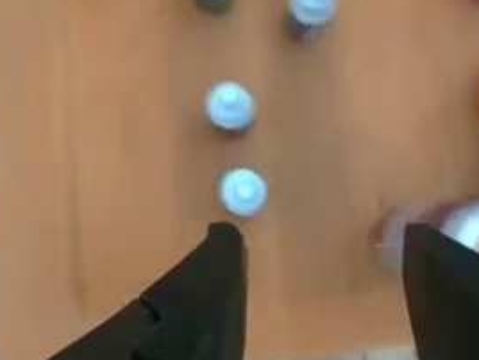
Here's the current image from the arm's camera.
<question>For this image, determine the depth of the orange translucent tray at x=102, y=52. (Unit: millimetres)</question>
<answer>269</answer>
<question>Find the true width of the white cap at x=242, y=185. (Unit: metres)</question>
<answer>0.018</answer>
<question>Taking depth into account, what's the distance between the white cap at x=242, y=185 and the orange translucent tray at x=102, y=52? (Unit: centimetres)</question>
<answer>9.4</answer>
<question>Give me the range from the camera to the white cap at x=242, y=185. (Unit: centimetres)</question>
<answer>23.7</answer>
